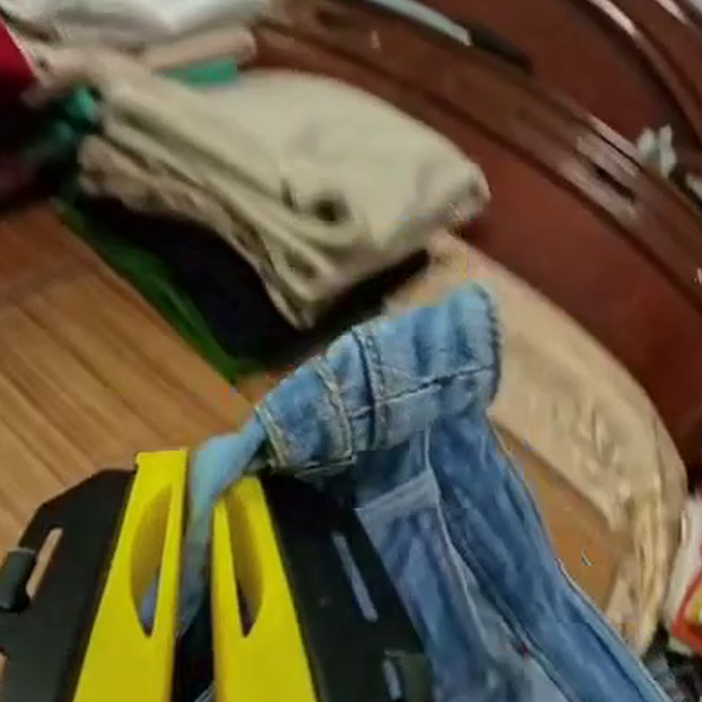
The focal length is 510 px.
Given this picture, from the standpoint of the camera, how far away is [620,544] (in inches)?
21.11

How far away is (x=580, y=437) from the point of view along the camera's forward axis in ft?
1.952

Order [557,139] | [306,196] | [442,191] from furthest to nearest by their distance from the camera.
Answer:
[557,139] > [442,191] > [306,196]

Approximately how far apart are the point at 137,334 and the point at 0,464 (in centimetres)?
18.3

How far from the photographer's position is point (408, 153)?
47.9cm

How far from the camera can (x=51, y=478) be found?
0.305 meters

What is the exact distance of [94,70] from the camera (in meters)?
0.440

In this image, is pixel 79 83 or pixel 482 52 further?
pixel 482 52

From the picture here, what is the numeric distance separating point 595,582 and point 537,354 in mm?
270

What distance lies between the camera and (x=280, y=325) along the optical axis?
1.497ft

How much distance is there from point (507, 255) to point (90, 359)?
0.536 metres

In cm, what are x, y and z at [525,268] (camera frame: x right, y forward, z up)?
(23.4, 68.4, 11.4)

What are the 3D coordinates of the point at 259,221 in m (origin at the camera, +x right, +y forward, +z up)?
(-0.066, 0.388, 0.100)

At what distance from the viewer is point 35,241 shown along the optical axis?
0.474m

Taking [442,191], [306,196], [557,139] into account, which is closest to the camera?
[306,196]

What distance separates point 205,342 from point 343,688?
0.422 meters

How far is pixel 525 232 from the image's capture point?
0.679 meters

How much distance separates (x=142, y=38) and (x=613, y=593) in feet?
2.516

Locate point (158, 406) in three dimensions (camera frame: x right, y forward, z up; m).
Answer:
(-0.157, 0.396, -0.043)

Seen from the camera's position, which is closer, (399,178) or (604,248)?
(399,178)

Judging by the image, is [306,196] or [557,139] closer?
[306,196]

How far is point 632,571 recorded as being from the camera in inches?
20.60

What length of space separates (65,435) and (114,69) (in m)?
0.380
